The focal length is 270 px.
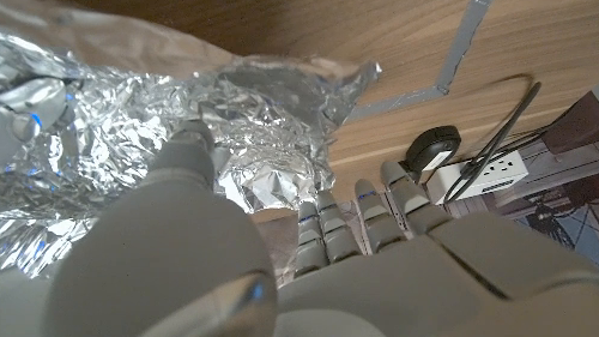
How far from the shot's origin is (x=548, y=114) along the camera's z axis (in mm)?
350

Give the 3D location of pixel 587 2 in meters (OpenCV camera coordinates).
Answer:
(0.229, -0.120, 0.208)

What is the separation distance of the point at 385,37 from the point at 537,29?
0.452ft

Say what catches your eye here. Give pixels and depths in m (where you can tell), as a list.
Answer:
- power strip [500,169]: 0.414 m
- foil [119,90]

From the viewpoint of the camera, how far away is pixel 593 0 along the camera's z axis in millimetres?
207

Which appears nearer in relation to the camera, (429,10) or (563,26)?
(429,10)

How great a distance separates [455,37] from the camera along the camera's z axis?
0.217 meters

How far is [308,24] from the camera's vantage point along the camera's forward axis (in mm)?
188

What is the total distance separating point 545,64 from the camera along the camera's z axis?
261mm

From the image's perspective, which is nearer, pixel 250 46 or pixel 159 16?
pixel 159 16

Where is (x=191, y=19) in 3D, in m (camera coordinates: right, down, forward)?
(-0.064, -0.081, 0.173)

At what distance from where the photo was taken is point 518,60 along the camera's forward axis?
25.0 centimetres

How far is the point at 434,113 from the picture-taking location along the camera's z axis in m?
0.303

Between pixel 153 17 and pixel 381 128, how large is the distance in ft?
0.775

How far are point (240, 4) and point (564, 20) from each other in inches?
10.33

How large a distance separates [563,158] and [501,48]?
0.358 m

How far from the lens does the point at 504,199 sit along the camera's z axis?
46.4cm

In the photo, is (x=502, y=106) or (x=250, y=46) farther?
(x=502, y=106)
